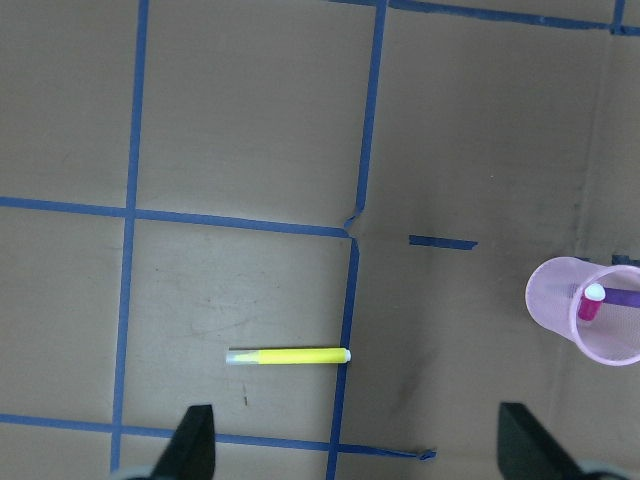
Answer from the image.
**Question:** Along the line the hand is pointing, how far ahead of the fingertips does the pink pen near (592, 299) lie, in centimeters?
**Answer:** 24.5

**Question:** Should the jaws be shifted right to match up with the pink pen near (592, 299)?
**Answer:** Yes

